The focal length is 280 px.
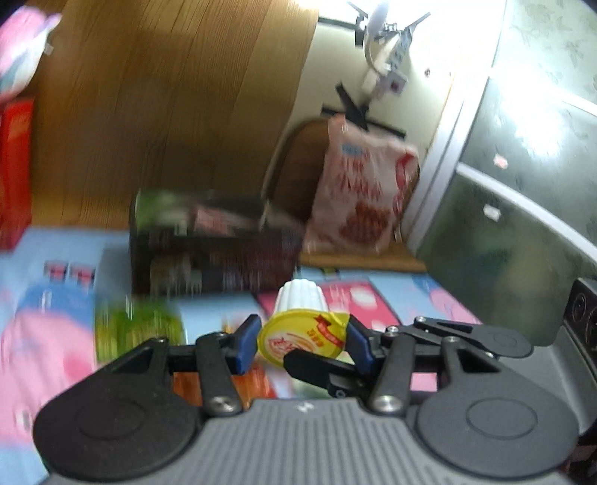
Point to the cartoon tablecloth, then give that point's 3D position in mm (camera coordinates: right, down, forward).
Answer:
(392, 299), at (137, 68, 419)

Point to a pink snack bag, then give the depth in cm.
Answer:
(362, 187), 44.6 cm

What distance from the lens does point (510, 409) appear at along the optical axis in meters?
0.05

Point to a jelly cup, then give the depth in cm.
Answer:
(299, 332), 12.9 cm

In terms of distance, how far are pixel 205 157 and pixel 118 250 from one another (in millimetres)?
191

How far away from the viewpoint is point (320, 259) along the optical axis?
0.44m

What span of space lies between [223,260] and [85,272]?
17.7cm

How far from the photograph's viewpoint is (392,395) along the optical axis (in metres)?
0.06

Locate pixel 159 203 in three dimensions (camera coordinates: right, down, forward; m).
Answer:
(-0.170, -0.061, 0.289)

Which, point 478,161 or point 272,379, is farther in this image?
point 478,161

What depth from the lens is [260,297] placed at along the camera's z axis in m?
0.33

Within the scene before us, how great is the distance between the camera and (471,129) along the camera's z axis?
519mm

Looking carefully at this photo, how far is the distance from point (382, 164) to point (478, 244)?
298 millimetres

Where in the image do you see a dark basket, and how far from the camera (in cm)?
(216, 257), 28.1 cm

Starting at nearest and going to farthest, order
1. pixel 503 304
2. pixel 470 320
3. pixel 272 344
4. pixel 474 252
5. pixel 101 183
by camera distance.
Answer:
pixel 272 344 → pixel 101 183 → pixel 470 320 → pixel 503 304 → pixel 474 252

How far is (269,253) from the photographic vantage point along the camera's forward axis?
315 millimetres

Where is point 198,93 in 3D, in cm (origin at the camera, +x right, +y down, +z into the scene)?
(-15.0, -22.8, 32.2)

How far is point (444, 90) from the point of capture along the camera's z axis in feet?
1.76

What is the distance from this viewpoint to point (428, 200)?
0.64 meters

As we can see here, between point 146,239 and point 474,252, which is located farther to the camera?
point 474,252

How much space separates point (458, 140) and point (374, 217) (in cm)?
32.6

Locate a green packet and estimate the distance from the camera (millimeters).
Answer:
(138, 328), 210 millimeters
